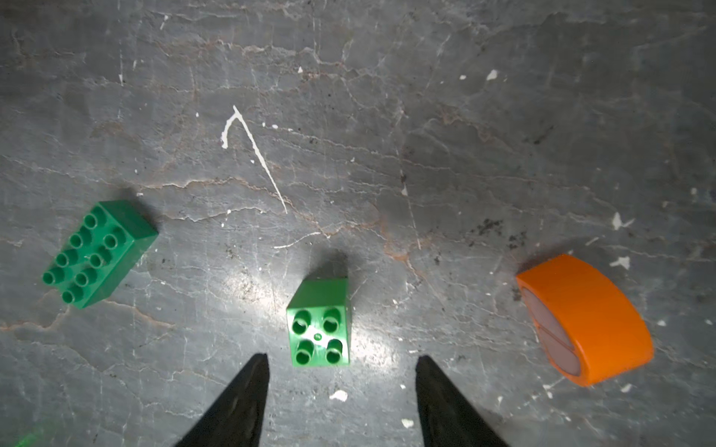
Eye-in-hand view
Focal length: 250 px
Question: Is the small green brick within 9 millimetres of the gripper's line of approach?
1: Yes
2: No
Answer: 2

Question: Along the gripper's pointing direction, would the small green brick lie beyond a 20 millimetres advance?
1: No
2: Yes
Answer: 2

